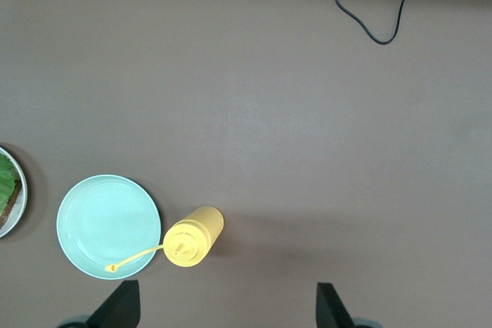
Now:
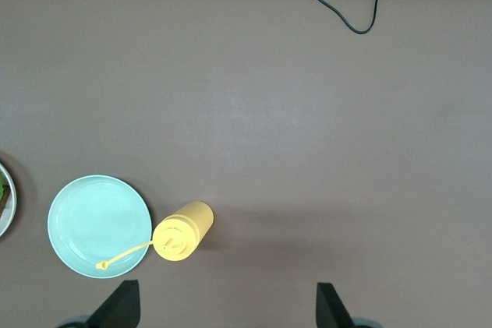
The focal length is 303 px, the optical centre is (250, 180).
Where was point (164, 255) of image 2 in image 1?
[174, 260]
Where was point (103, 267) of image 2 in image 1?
[112, 270]
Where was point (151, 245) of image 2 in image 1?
[161, 249]
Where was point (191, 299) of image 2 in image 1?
[196, 305]
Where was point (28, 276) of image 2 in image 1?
[34, 273]
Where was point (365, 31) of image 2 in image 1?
[387, 42]
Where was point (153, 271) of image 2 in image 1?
[160, 275]
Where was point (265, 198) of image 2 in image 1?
[277, 206]
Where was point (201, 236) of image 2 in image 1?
[212, 242]
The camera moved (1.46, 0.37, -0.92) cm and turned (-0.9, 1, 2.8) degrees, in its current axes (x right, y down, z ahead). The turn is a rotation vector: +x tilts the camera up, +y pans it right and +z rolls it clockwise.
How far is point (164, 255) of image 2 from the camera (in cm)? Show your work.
Match in image 1: (174, 260)
Lens distortion: small
Without the rotation = (174, 260) rotated by (0.9, -1, -2.8) degrees = (173, 259)
Disparity in x = 173 − 164 = 9 px, too small to triangulate
Estimated depth ≈ 42.2 cm
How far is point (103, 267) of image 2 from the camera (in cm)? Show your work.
Match in image 1: (112, 270)
Lens distortion: small
Without the rotation = (112, 270) rotated by (0.9, -1, -2.8) degrees = (111, 272)
Disparity in x = 111 − 103 = 8 px, too small to triangulate
Estimated depth ≈ 38.3 cm
